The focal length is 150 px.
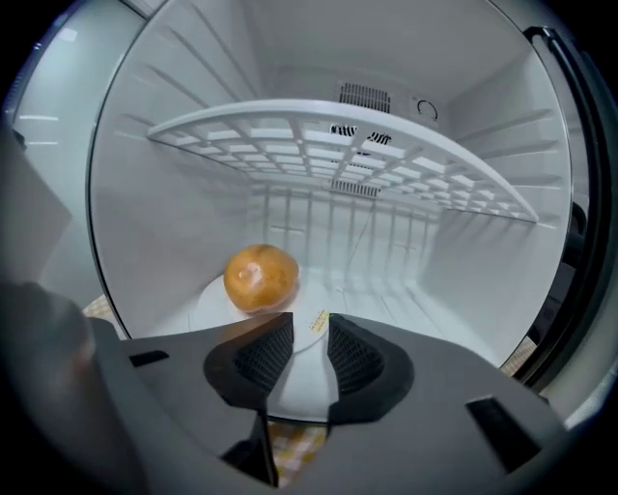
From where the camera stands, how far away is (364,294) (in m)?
0.23

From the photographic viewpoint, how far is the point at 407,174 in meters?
0.11

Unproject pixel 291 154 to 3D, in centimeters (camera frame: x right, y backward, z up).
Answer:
(-1.7, -11.3, 7.8)

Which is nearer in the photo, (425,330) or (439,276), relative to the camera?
(425,330)

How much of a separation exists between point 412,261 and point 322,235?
0.608 feet

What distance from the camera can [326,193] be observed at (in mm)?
236

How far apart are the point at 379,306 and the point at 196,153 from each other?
0.29 metres

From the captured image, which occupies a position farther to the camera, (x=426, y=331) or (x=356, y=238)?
(x=356, y=238)

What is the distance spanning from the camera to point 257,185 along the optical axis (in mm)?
234

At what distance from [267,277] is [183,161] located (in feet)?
0.43

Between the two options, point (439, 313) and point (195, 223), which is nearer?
point (195, 223)

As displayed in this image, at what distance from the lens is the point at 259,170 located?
19.6 centimetres

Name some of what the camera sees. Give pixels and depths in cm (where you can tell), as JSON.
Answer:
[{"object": "orange bun", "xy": [260, 276], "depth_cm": 12.6}, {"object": "white plate", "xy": [214, 306], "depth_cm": 14.2}, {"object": "white wire shelf", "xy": [367, 156]}]

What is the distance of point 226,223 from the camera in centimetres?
18.5

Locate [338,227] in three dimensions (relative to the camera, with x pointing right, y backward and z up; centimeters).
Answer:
(4.8, -24.9, 3.0)

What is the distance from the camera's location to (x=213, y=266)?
17.1 centimetres

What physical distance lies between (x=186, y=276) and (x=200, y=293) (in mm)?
32

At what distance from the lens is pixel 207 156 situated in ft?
0.39
